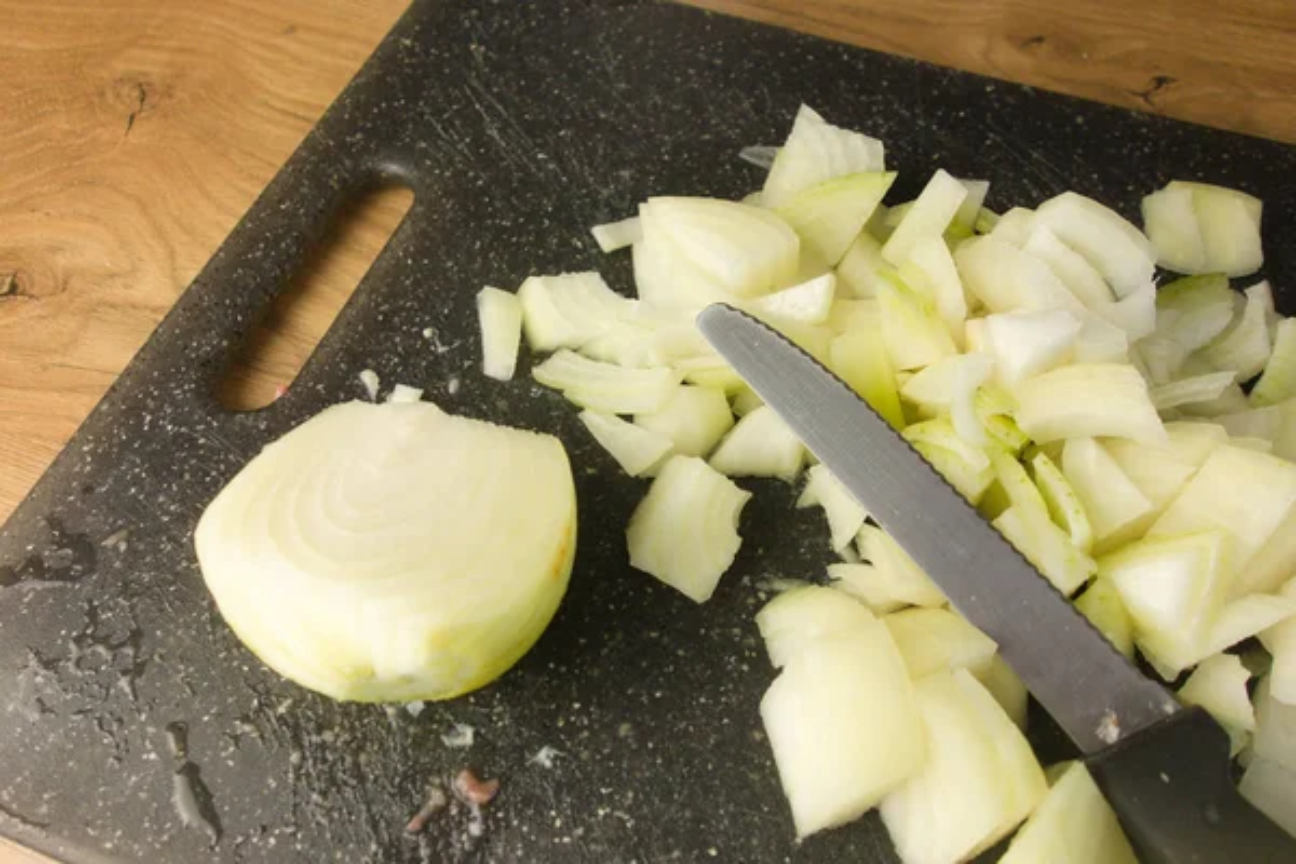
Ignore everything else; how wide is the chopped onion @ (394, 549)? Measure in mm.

78

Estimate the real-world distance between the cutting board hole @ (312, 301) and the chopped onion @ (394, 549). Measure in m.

0.113

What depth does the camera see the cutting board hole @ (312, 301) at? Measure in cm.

48.9

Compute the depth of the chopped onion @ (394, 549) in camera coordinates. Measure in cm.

39.8

